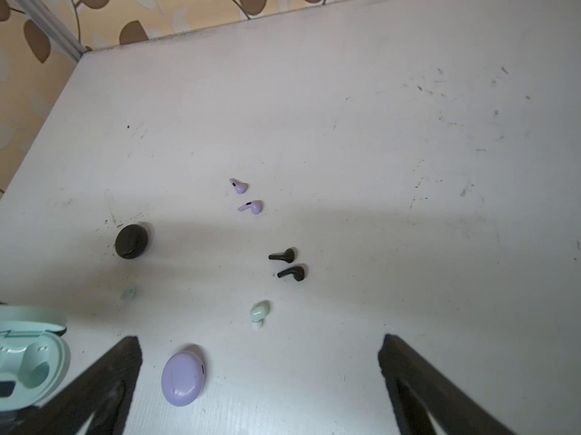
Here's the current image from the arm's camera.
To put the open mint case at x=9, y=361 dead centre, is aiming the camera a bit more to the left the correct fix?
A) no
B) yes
B
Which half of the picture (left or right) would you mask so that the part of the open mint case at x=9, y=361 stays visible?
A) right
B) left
A
